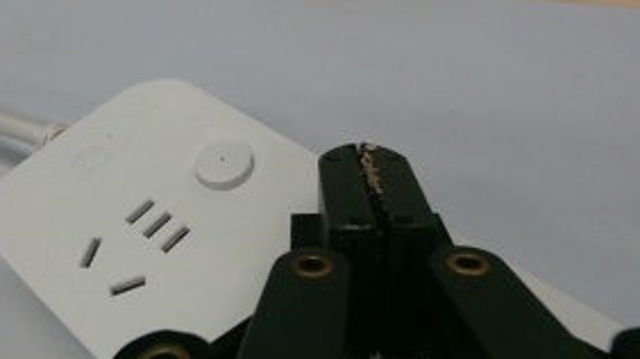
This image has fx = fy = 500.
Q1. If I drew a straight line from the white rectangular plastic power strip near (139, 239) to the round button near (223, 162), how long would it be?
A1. Approximately 3 cm.

